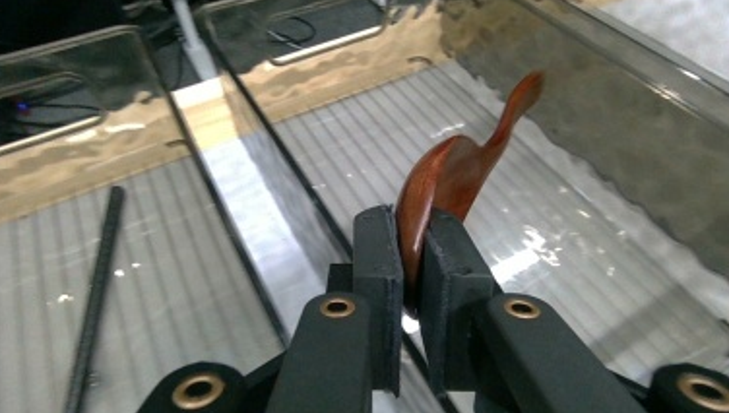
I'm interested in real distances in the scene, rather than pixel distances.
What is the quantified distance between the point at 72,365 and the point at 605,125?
0.898 feet

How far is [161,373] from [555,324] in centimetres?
17.0

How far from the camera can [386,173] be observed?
0.25 meters

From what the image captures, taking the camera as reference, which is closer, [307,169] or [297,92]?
[307,169]

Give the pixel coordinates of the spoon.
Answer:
(456, 173)

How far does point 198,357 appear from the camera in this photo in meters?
0.18

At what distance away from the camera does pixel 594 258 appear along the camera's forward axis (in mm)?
210

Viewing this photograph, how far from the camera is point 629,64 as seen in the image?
0.19 meters

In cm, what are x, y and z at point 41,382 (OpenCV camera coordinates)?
(-13.7, 7.5, 17.5)

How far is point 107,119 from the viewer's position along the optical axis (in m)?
0.23

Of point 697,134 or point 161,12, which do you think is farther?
point 161,12

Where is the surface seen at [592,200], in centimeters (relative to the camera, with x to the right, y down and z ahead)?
(12.6, -0.3, 23.1)

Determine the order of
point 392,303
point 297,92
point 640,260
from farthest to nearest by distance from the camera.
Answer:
point 297,92
point 640,260
point 392,303

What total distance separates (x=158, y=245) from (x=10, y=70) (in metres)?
0.10

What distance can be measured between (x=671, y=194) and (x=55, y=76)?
0.992ft

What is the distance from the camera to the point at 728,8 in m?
0.28

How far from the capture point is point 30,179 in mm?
229

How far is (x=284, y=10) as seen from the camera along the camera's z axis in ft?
0.79
